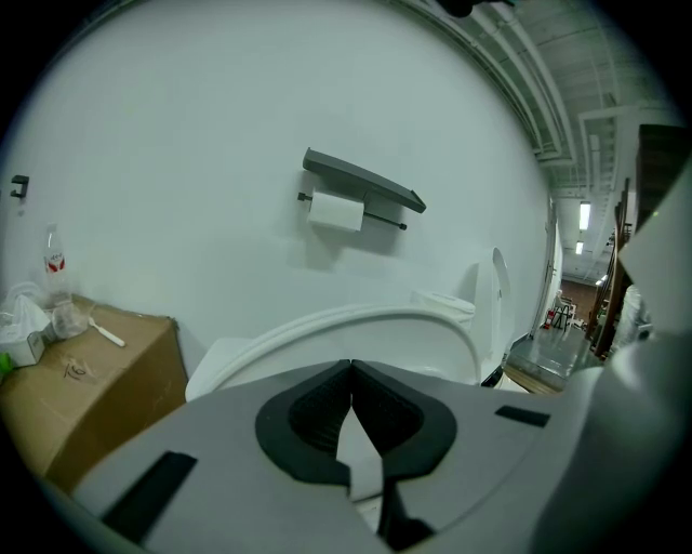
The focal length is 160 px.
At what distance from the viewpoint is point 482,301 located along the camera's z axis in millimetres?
438

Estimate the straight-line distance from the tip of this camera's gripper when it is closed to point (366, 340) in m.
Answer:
0.011

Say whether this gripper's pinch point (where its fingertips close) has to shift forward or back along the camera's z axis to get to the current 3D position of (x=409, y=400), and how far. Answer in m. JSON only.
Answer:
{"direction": "back", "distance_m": 0.052}

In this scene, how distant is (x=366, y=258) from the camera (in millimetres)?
420

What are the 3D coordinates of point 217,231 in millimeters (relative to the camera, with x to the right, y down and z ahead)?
(-277, -101, 290)

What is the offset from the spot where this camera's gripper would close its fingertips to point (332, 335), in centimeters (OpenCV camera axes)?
(-1.8, -1.5, -0.5)

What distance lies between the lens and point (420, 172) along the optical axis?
0.422 m

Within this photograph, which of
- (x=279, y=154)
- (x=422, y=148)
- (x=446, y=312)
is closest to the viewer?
(x=446, y=312)

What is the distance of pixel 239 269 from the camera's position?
0.321 m

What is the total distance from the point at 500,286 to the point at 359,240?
2.383ft

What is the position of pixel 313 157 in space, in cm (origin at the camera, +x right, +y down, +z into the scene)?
(-6.4, -22.6, 26.2)

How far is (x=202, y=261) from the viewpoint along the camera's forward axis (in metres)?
0.289

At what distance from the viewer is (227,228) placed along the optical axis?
0.973 ft

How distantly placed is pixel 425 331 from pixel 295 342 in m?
0.107

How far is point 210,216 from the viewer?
27.8 cm

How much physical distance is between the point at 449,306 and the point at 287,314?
0.339m

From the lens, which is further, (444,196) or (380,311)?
(444,196)

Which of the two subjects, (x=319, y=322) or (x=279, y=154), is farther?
(x=279, y=154)

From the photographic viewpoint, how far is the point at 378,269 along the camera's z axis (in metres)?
0.439

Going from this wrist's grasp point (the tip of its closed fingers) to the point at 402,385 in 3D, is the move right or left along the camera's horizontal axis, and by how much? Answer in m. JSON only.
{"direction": "right", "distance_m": 0.020}

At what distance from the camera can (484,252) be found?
0.606 metres

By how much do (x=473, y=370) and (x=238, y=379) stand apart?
0.849ft

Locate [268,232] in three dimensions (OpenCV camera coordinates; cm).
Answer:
(-17.1, -10.0, 32.9)

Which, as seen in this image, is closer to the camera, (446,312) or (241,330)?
(446,312)

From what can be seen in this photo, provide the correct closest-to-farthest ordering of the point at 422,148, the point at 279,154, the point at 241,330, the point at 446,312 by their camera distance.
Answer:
1. the point at 446,312
2. the point at 279,154
3. the point at 241,330
4. the point at 422,148

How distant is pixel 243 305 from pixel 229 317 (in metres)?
0.048

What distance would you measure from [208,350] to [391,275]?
0.534 meters
